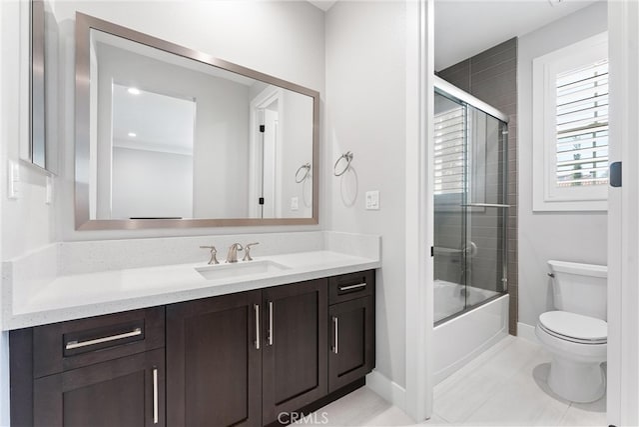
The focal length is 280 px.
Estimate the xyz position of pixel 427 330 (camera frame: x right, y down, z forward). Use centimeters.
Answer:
(59, 64, 153)

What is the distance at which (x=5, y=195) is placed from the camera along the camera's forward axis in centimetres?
83

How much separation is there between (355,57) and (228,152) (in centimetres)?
109

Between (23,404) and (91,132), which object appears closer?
(23,404)

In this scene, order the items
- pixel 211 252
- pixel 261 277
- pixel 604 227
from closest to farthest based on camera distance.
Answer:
1. pixel 261 277
2. pixel 211 252
3. pixel 604 227

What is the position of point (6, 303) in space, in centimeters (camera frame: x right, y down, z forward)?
(-88, 25, 79)

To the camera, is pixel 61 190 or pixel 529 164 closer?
pixel 61 190

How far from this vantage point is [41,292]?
1.01m

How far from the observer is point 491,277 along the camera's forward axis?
2.56 m

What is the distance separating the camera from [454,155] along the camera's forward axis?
2.42 metres

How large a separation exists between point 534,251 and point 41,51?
11.0 feet

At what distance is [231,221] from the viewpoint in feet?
5.83

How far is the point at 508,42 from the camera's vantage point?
2535 mm

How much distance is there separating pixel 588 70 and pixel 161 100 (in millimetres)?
3010

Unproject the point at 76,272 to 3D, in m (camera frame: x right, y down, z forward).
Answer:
(-1.13, 0.27, 1.30)

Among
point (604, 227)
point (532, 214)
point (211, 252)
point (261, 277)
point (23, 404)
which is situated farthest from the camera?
point (532, 214)

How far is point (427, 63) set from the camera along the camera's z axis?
153 centimetres

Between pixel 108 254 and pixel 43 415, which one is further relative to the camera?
pixel 108 254

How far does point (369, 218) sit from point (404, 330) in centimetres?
69

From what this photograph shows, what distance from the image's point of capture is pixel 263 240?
189 cm

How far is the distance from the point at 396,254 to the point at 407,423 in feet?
2.91

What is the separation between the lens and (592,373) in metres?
1.66

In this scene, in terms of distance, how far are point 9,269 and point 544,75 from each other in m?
3.39
